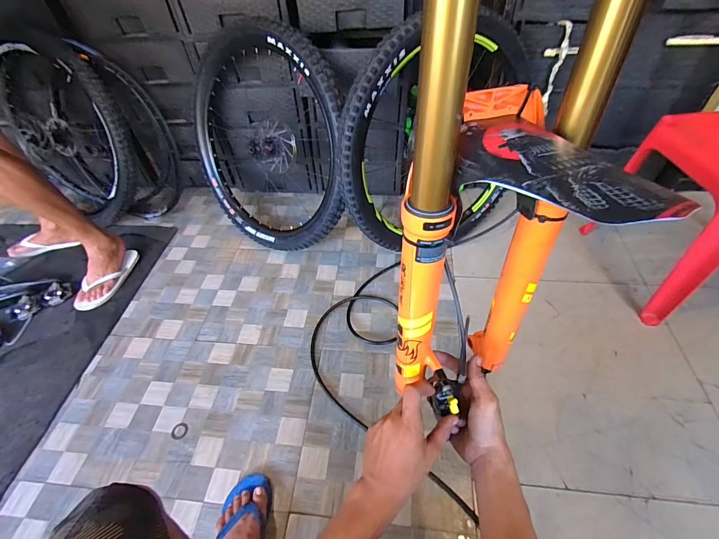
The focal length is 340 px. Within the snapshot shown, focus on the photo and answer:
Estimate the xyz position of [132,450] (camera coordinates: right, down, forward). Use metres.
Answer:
(-0.565, 0.452, 0.860)

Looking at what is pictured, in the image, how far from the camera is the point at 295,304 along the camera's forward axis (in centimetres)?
113.1

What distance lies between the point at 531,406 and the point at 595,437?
0.148m

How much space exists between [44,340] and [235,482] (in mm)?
800

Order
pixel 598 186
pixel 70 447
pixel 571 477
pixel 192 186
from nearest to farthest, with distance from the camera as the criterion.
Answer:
pixel 598 186
pixel 571 477
pixel 70 447
pixel 192 186

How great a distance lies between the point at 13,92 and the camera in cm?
123.7

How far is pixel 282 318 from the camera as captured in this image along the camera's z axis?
1099 mm

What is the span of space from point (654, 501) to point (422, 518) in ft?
1.628

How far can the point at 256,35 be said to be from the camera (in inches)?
39.15

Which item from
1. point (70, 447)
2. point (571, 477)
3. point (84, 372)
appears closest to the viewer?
point (571, 477)

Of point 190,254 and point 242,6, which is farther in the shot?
point 190,254

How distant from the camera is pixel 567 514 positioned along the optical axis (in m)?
0.728

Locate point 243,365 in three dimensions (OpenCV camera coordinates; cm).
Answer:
(-33.6, 27.7, 99.8)

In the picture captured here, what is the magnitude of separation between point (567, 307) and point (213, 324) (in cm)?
111.1

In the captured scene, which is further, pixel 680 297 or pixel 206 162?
pixel 206 162

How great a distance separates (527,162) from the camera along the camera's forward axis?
253 mm

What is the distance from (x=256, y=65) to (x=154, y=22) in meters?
0.340

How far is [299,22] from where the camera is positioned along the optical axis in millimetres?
1015

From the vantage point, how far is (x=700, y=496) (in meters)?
0.735

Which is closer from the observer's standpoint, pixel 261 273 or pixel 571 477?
pixel 571 477

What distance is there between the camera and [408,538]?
707mm

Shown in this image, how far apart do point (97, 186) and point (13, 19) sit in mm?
581

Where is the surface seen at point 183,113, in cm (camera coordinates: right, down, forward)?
(-66.9, -59.2, 131.8)
